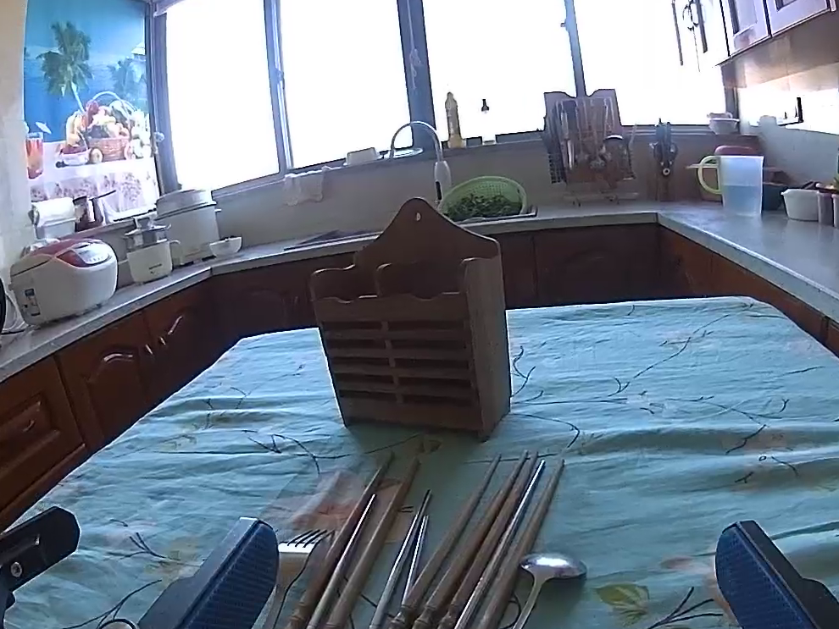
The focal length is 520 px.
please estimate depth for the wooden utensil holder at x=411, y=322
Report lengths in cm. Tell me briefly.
Maybe 38.3 cm.

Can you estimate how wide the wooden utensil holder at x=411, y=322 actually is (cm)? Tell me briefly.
15.4 cm or so.

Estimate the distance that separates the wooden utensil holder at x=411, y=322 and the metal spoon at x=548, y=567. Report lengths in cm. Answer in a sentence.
That's roughly 20.7 cm.

